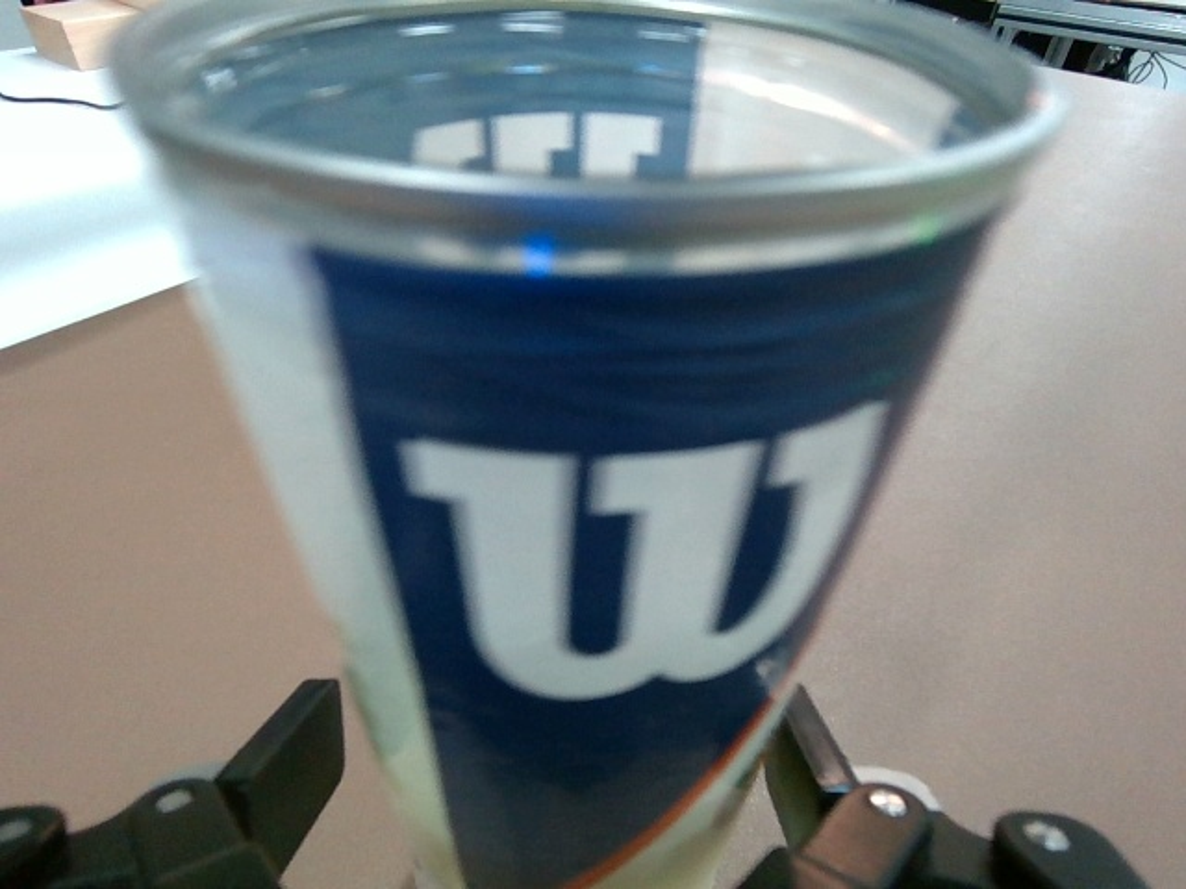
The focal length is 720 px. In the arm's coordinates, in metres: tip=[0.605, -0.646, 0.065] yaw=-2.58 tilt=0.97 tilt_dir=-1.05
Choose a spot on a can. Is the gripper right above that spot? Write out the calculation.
Can: pixel (612, 482)
Spot straight below the gripper: (553, 723)
Gap right in the picture: about 0.009 m
Gap up in the picture: about -0.010 m (measured parallel to the ground, though from here the point appears above the landing spot)
Picture right, in the arm's axes = (cos(yaw), sin(yaw)) = (cos(-2.58), sin(-2.58)) = (-0.846, -0.533)
Picture up, in the arm's axes = (-sin(yaw), cos(yaw)) = (0.533, -0.846)
Move = gap right * picture right + gap up * picture up = 0.009 * (-0.846, -0.533) + (-0.010) * (0.533, -0.846) = (-0.013, 0.004) m
Goal = tip + move = (0.605, -0.646) + (-0.013, 0.004) = (0.592, -0.642) m
Distance to move = sqrt((-0.013)^2 + 0.004^2) = 0.014 m
Lined up (within 0.02 m)? 0.014 < 0.02, so yes
